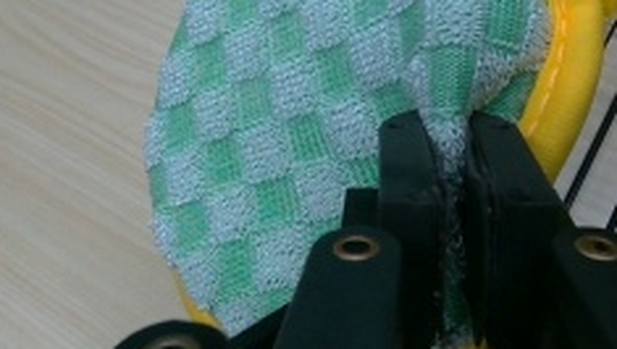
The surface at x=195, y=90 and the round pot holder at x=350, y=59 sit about 5.3 centimeters from each other.
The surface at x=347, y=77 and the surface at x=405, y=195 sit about 4.7 centimeters from each other.
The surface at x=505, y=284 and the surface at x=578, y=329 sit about 1.5 centimeters from each other.
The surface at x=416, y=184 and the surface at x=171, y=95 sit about 10.0 centimeters from each other.
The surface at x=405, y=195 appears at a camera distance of 7.7 centimeters.
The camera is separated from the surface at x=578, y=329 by 6.1 centimeters.
